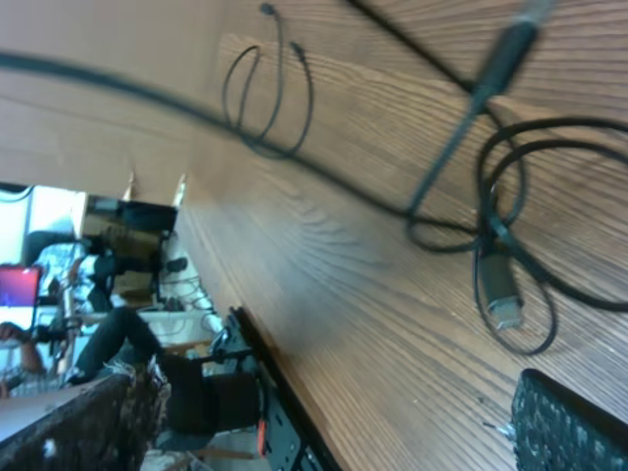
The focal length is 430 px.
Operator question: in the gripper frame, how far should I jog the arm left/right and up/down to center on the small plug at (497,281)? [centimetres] You'd move 11.0 cm to the right and 8.6 cm down.
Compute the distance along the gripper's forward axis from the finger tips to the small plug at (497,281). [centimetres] Looks like 18.9 cm.
